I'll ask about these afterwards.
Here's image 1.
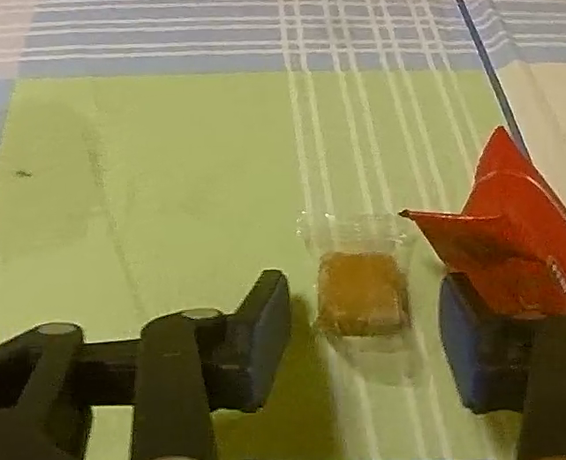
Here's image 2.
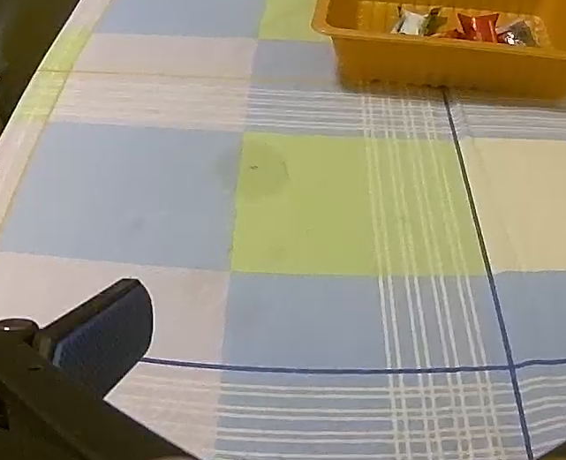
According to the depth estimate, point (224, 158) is 20.7 inches from the camera.
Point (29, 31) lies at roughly 44.1 inches from the camera.
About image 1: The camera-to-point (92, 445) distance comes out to 6.0 inches.
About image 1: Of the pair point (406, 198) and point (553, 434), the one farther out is point (406, 198).
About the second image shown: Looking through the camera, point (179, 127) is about 21.7 inches away.
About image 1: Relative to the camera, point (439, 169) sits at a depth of 8.3 inches.
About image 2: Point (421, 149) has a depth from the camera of 21.1 inches.
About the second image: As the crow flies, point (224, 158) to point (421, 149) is 6.4 inches.
